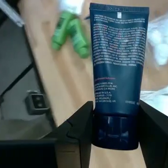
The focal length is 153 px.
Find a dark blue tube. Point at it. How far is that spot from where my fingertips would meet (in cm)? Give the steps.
Where the fingertips would meet: pixel (116, 109), depth ≈ 10.9 cm
Dark blue tube: pixel (116, 55), depth ≈ 9.3 cm
Forward = object depth - fingertip depth = 9.3 - 10.9 = -1.6 cm
Right of the fingertips ≈ -0.2 cm
Down from the fingertips ≈ -3.5 cm
Distance = √(forward² + right² + down²) = √((-1.6)² + (-0.2)² + (-3.5)²) = 3.9 cm
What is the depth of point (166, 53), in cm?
25.1
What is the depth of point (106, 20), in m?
0.094
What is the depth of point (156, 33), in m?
0.260
